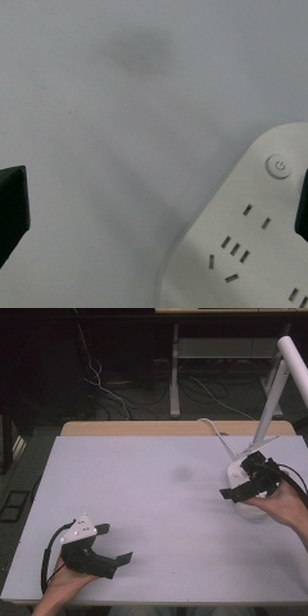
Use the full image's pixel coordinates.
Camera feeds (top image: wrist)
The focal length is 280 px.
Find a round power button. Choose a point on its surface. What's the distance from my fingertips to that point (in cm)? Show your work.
Where the fingertips would meet: pixel (154, 170), depth: about 11.2 cm
Round power button: pixel (279, 166), depth: about 17.8 cm
Forward = object depth - fingertip depth = 17.8 - 11.2 = 6.6 cm
Right of the fingertips: about 8.5 cm
Down from the fingertips: about 0.1 cm
Total distance = sqrt(forward^2 + right^2 + down^2) = sqrt(6.6^2 + 8.5^2 + 0.1^2) = 10.8 cm
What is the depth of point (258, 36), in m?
0.252
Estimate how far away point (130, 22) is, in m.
0.259
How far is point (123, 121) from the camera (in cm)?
22.4
